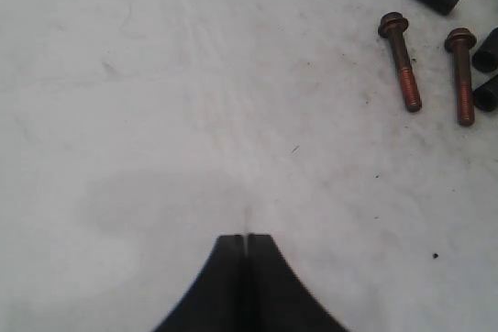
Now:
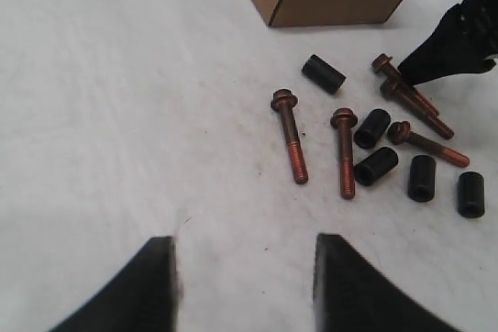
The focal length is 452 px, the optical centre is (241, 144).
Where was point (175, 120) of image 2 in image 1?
[277, 53]
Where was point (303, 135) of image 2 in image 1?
[413, 60]
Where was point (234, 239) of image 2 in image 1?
[343, 167]
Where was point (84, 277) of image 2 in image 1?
[204, 200]
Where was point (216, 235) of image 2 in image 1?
[325, 163]
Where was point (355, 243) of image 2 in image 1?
[475, 171]
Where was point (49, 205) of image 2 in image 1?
[168, 137]
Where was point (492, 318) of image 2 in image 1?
out of view
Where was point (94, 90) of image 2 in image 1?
[199, 29]
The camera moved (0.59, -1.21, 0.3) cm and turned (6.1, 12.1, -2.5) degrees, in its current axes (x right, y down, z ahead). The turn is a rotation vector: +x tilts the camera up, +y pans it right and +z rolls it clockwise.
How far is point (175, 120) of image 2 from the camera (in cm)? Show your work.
Same point in image 1: (277, 53)
Lens distortion: small
Without the rotation = (277, 53) rotated by (-6.1, -12.1, 2.5) degrees = (184, 102)
Parallax in y = 102 − 120 = -18 px
Pixels from centre = 102 − 144 = -42 px
Depth = (focal length × move down − pixels from centre × move ahead) / parallax = (452 × (-1.21) − (-42) × 0.3) / (-18) = (-546.92 − (-12.6)) / (-18) = -534.32 / (-18) = 29.7 cm
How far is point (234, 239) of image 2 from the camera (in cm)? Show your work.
Same point in image 1: (343, 167)
Lens distortion: small
Without the rotation = (343, 167) rotated by (-6.1, -12.1, 2.5) degrees = (244, 217)
Parallax in y = 217 − 239 = -22 px
Pixels from centre = 217 − 144 = 73 px
Depth = (focal length × move down − pixels from centre × move ahead) / parallax = (452 × (-1.21) − 73 × 0.3) / (-22) = (-546.92 − 21.9) / (-22) = -568.82 / (-22) = 25.9 cm
